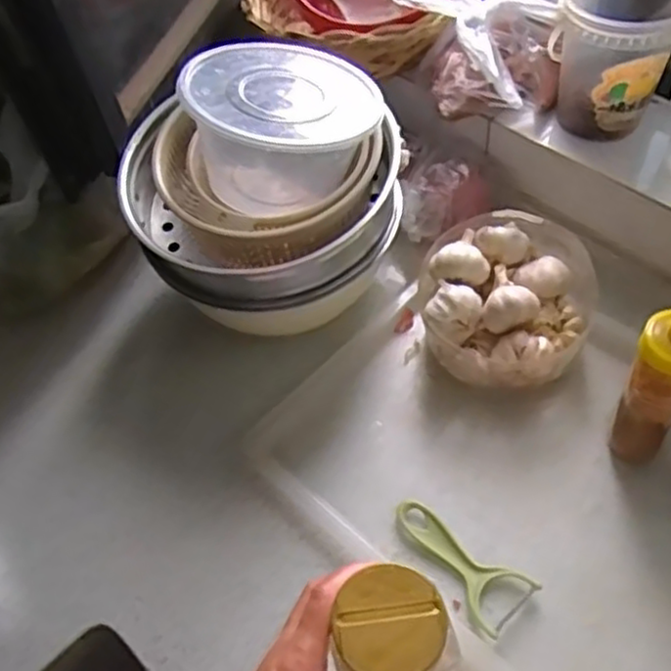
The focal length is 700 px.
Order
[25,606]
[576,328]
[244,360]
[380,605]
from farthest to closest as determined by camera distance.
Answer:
[244,360], [576,328], [25,606], [380,605]

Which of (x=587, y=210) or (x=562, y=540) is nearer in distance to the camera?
(x=562, y=540)

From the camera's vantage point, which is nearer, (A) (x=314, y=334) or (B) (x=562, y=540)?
(B) (x=562, y=540)

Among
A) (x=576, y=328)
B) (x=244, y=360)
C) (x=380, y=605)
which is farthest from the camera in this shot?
(x=244, y=360)

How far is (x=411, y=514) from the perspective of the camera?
0.61m

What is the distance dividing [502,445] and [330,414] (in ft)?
0.56

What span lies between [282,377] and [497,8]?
1.416ft

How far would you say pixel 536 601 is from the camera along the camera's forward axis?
0.57 meters

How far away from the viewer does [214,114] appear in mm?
561

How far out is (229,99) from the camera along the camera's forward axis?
0.59 metres

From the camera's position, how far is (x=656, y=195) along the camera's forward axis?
719 mm

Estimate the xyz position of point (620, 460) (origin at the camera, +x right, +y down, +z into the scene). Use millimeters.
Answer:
(250, 110, 619)

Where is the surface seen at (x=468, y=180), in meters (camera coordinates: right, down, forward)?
(0.137, -0.161, 0.730)

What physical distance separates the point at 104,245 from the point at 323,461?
36.7cm

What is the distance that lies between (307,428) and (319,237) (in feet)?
0.63

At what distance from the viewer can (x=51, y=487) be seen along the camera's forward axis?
0.65m

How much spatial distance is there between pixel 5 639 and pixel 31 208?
403 millimetres

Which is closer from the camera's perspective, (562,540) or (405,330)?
(562,540)

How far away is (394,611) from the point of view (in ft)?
1.28

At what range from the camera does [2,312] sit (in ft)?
2.51

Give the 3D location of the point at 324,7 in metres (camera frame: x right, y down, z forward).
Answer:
(-0.013, -0.384, 0.824)

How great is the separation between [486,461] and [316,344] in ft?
0.68

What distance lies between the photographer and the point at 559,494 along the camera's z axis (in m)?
0.62
